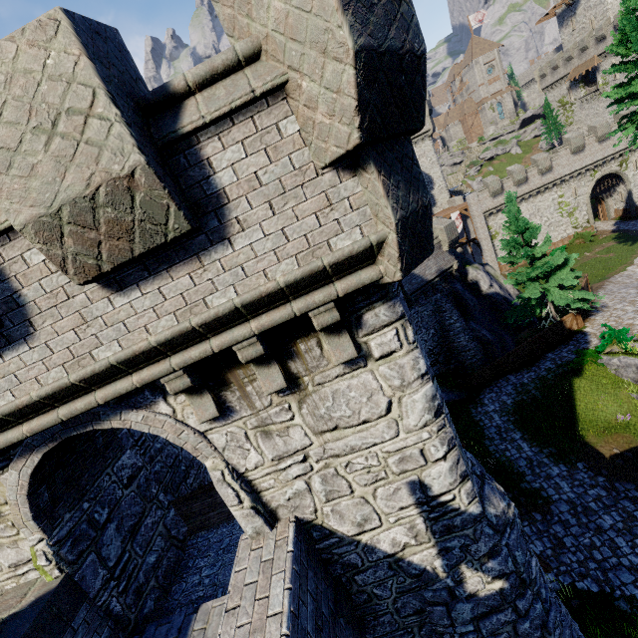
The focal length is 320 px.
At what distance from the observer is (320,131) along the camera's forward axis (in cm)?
296

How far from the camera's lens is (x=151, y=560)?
6.38m

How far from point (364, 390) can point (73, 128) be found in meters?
4.07

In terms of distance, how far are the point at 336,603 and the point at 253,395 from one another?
142 inches

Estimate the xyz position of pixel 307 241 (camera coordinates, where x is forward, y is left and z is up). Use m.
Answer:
(3.38, 0.12, 0.82)

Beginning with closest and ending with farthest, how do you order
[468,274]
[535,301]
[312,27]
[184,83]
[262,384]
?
[312,27], [184,83], [262,384], [535,301], [468,274]

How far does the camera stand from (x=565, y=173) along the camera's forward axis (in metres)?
38.0

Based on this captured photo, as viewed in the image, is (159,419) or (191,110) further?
(159,419)

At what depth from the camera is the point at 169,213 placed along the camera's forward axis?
9.72ft

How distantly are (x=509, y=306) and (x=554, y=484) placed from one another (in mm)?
14955

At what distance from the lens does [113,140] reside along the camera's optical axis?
263 centimetres

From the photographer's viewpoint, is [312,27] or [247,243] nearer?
[312,27]

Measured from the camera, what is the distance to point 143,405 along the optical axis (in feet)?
14.4

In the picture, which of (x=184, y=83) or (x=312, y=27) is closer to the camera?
(x=312, y=27)

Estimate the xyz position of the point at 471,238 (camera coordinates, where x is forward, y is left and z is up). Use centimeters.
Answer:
(4269, -2034, 1074)

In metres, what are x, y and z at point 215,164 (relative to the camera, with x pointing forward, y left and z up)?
(3.16, 1.02, 1.52)

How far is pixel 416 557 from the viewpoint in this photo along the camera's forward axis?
17.2 ft

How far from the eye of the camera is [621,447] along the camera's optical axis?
48.5ft

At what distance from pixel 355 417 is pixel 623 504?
50.4 feet

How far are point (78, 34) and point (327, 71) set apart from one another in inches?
76.7

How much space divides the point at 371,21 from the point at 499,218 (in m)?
44.4

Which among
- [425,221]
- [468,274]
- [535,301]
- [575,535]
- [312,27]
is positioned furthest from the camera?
[468,274]

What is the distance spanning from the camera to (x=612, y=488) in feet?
43.8
